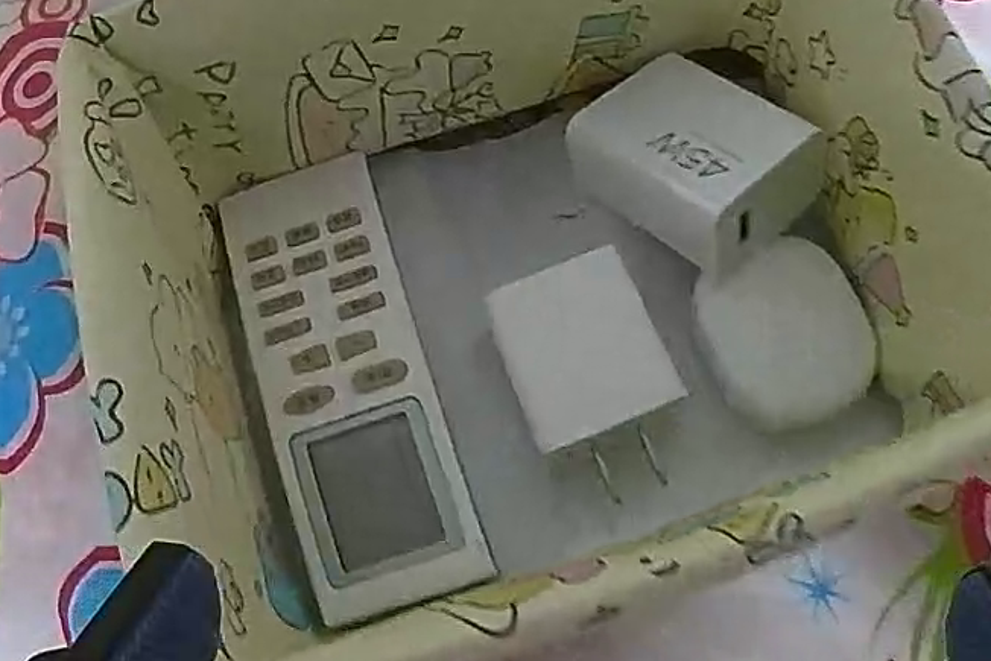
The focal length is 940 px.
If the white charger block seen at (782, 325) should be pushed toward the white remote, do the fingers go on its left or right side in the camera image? right
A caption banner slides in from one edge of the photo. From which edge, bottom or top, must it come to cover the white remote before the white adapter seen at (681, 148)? bottom
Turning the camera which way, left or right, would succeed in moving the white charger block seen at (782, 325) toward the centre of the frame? right
